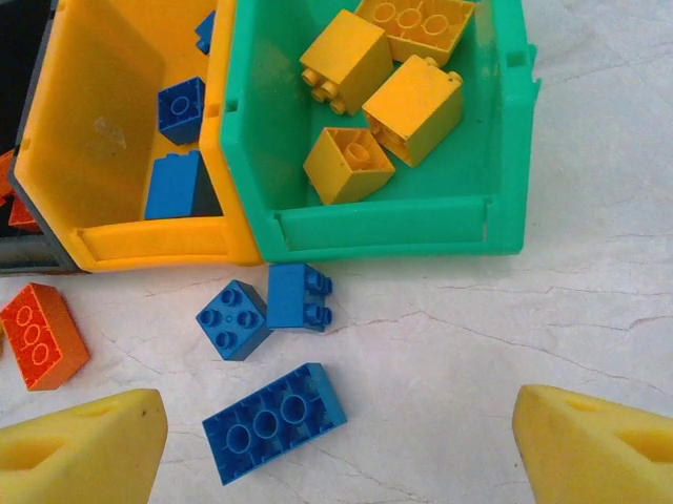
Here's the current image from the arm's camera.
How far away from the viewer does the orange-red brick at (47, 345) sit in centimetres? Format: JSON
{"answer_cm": 25.4}
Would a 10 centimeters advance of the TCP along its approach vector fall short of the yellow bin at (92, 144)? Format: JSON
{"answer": true}
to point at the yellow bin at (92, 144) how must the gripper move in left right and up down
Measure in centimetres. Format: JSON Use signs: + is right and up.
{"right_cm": -14.4, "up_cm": 2.3}
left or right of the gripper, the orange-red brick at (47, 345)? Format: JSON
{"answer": "left"}
